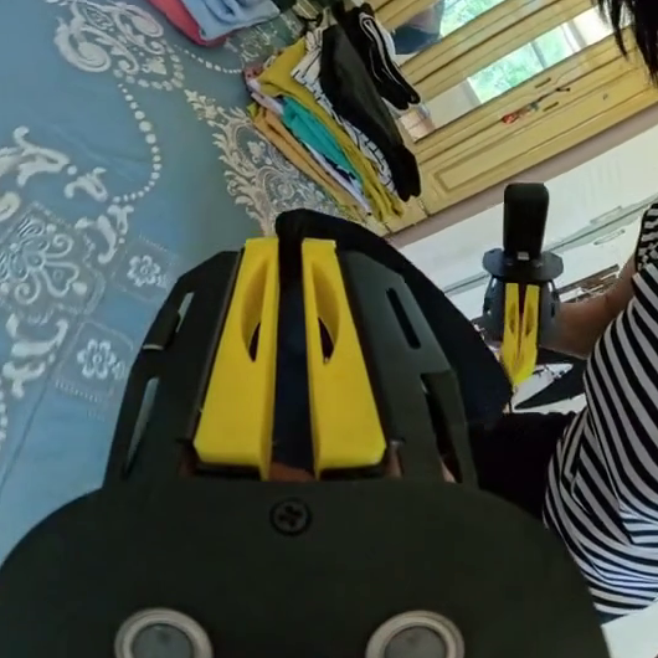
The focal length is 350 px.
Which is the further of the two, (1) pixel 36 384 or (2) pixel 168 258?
(2) pixel 168 258

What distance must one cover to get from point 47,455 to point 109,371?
0.350 ft

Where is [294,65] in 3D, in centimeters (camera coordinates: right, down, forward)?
(-5.8, -51.4, 55.9)

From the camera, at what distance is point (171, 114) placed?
1.473 feet

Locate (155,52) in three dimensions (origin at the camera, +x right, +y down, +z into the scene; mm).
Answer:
(-303, -476, 437)

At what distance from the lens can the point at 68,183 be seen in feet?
0.996

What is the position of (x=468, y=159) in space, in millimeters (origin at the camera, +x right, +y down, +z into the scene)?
(837, -939, 1794)

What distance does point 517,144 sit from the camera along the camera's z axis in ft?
5.273

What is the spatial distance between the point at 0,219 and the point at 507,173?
2.229m

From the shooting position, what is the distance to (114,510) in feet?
0.165

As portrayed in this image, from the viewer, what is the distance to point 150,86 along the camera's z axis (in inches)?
16.51

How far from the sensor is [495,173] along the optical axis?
1819mm

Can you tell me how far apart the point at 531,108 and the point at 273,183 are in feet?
5.310

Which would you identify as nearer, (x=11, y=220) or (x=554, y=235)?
(x=11, y=220)

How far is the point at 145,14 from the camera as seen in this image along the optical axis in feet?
1.392

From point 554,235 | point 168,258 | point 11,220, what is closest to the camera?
point 11,220

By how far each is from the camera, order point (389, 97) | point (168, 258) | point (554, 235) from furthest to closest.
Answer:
1. point (554, 235)
2. point (389, 97)
3. point (168, 258)

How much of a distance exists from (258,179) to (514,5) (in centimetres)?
152.1

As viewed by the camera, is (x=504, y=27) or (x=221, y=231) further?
(x=504, y=27)

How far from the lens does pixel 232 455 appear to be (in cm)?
6.7

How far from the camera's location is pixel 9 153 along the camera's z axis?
24.2 centimetres

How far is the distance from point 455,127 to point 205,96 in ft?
5.192

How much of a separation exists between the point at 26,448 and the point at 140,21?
2.309 ft
